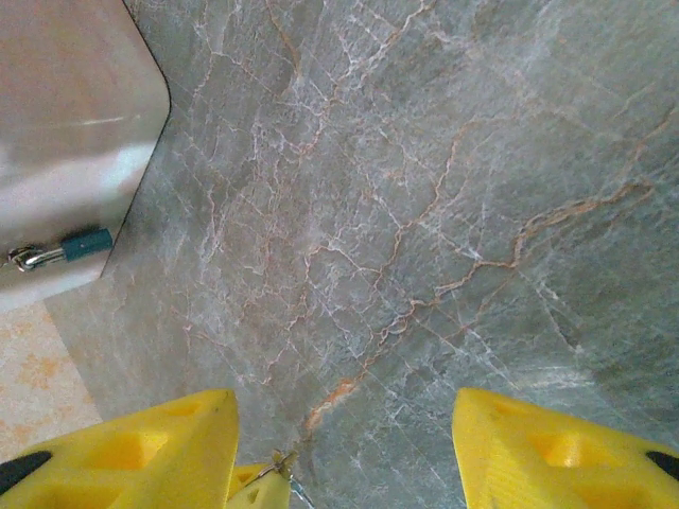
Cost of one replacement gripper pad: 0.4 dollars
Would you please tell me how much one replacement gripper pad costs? One replacement gripper pad costs 0.4 dollars.
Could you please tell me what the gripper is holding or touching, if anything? The jaws are apart with no clear grip on anything, though a small, thin, shiny item is visible beside the left one.
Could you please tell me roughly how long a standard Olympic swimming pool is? 50 metres
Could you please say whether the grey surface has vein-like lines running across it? Yes, the grey surface has vein-like lines running across it.
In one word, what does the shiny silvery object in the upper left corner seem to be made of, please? Metal
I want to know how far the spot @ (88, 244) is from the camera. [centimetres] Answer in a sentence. The depth of the spot @ (88, 244) is 23.1 cm.
